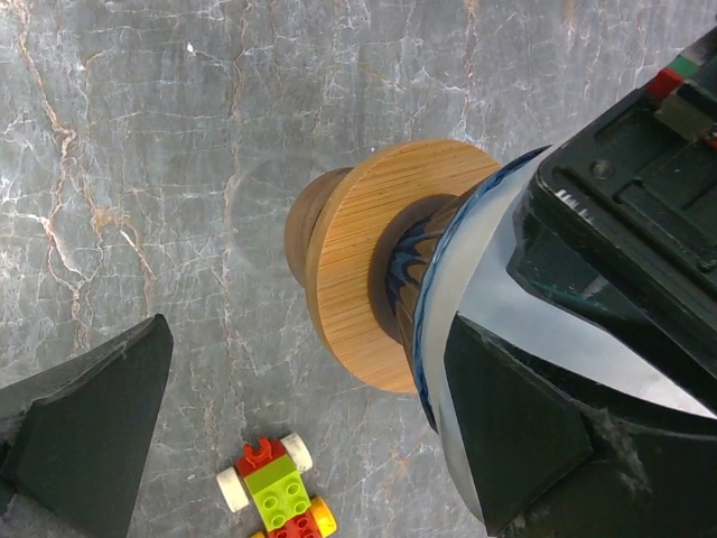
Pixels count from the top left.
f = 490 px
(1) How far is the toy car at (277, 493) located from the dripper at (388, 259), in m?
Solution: roughly 0.196m
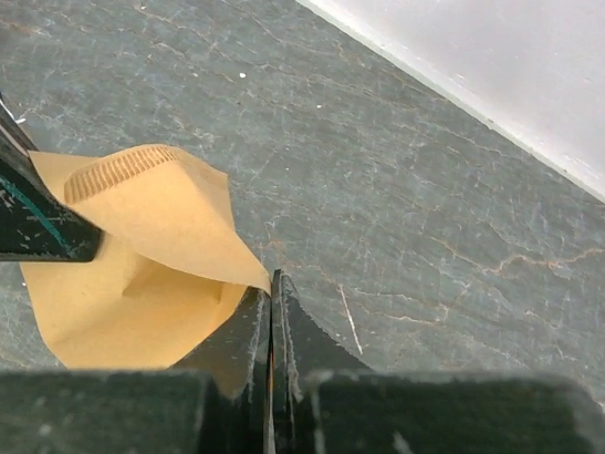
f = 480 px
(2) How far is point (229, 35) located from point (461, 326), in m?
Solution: roughly 0.430m
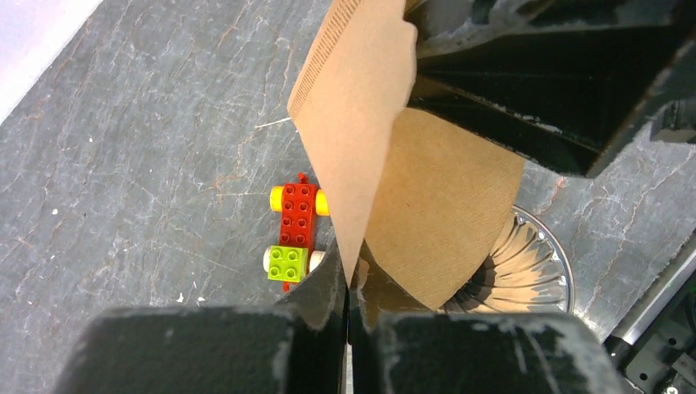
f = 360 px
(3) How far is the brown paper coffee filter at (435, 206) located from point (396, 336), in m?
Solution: roughly 0.121m
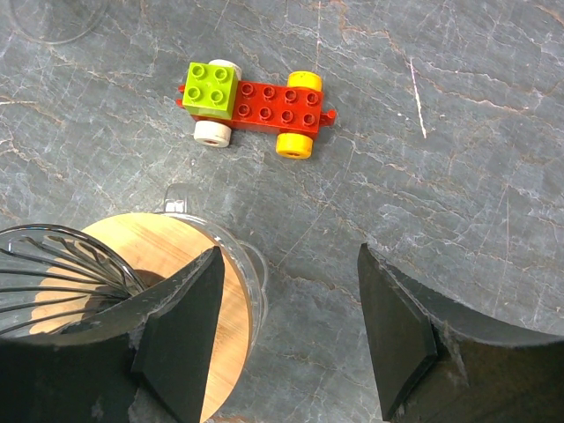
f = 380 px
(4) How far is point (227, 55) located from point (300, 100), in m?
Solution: roughly 0.083m
